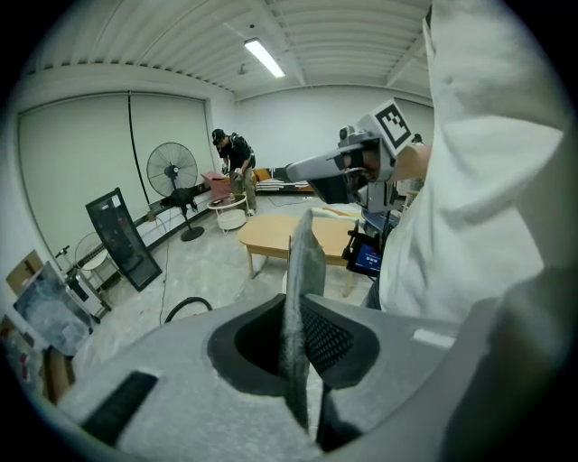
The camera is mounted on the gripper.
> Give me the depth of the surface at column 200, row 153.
Approx. 8.7 feet.
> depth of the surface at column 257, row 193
Approx. 12.1 feet.
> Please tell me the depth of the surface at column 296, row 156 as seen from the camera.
Approx. 11.4 feet.
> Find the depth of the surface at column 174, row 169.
Approx. 5.1 feet.
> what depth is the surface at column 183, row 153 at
Approx. 5.4 feet.
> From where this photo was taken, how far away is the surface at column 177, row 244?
Approx. 5.9 feet.
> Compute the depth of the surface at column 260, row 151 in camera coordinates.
Approx. 11.8 feet.
